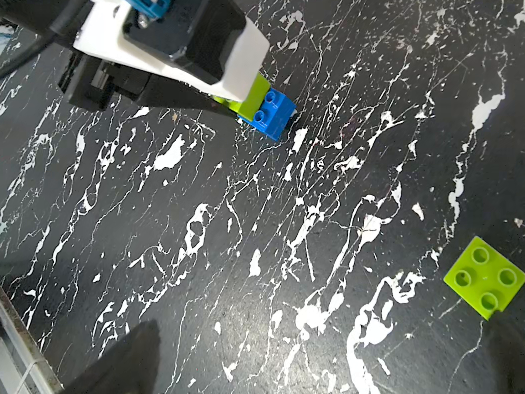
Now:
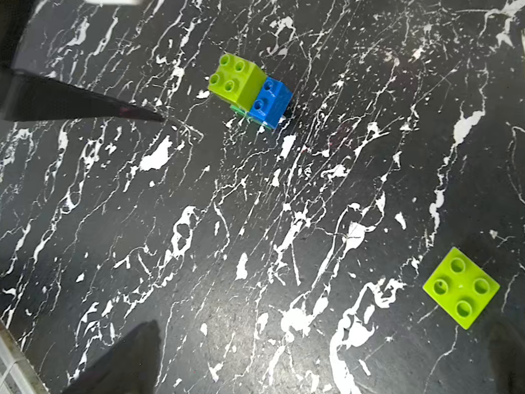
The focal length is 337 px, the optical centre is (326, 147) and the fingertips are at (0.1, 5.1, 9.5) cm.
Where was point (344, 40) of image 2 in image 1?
[355, 30]
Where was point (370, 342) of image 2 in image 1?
[389, 340]
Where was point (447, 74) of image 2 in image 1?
[464, 58]
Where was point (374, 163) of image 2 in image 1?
[389, 153]
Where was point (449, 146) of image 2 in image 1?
[468, 132]
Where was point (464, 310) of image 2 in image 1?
[490, 303]
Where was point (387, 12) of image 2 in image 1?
out of view
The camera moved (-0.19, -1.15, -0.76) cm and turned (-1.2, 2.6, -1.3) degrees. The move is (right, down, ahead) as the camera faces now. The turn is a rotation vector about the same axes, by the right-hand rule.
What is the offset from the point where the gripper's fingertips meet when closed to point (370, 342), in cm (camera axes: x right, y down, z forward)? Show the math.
In image 1: (389, 340)
Lens distortion: small
With the camera's turn undone = (389, 340) rotated by (1.2, -2.6, 1.3) degrees = (368, 331)
Shift in y = 331 − 342 = -11 px
Pixels from centre = 331 − 147 = 184 px
Depth = (focal length × move down − pixels from centre × move ahead) ÷ shift = (337 × (-1.15) − 184 × (-0.76)) ÷ (-11) = (-387.55 − (-139.84)) ÷ (-11) = -247.71 ÷ (-11) = 22.5 cm
Right of the camera ≈ 3.0 cm
Down from the camera ≈ 12.2 cm
From the fingertips = (right, down, depth) − fingertips = (3.0, 12.2, 22.5) − (0.1, 5.1, 9.5) = (2.9, 7.1, 13.0) cm
Between the fingers? no
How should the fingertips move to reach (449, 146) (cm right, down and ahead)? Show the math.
In image 1: (468, 132)
Lens distortion: small, but non-square pixels can throw off triangulation
Depth by eye ≈ 24.6 cm
Right of the camera = (x − centre x) × depth ÷ focal length = (449 − 326) × 24.6 ÷ 337 = 9.0 cm
Down from the camera = (y − centre y) × depth ÷ focal length = (146 − 147) × 24.6 ÷ 337 = -0.1 cm
From the fingertips = (right, down, depth) − fingertips = (9.0, -0.1, 24.6) − (0.1, 5.1, 9.5) = (8.9, -5.2, 15.1) cm
Between the fingers? no
